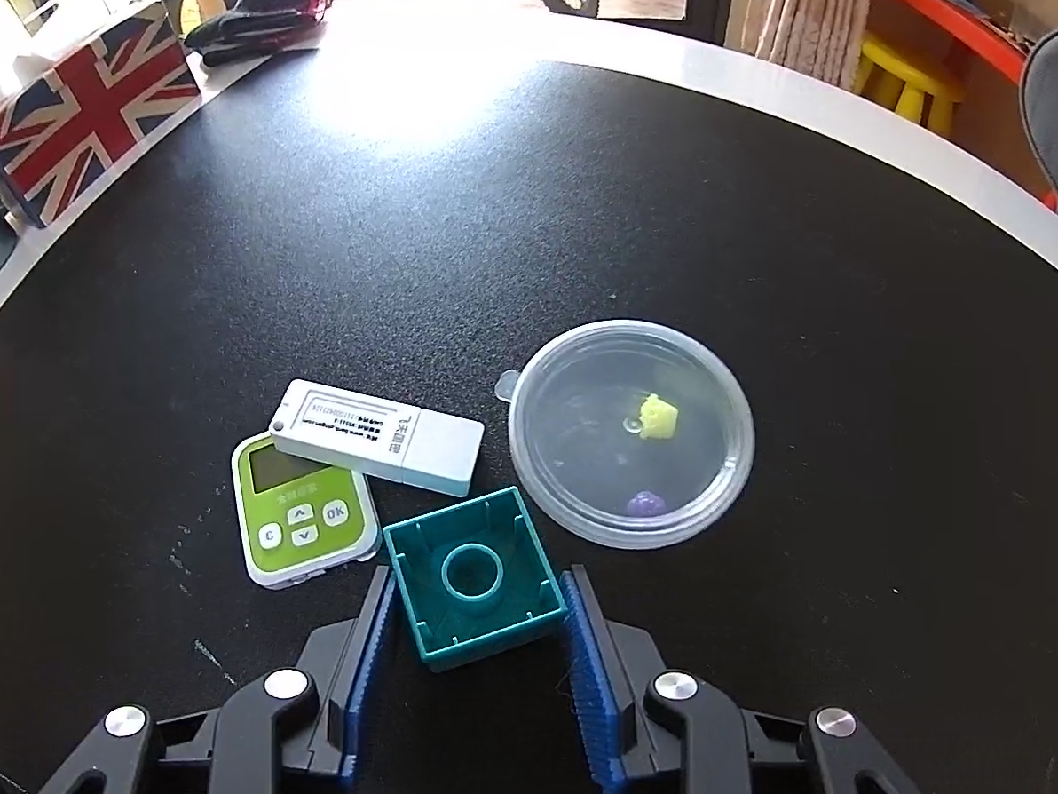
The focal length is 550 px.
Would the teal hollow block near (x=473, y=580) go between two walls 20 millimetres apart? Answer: No.
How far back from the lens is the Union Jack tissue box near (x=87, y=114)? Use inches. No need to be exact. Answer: 10 inches.
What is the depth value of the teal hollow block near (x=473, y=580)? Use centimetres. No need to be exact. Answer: 12 centimetres.
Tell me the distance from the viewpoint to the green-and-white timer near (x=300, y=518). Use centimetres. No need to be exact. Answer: 14 centimetres.
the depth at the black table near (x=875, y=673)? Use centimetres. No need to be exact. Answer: 11 centimetres.
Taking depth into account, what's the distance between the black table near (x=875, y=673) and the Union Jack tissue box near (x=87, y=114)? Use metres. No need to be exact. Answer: 0.49 metres.
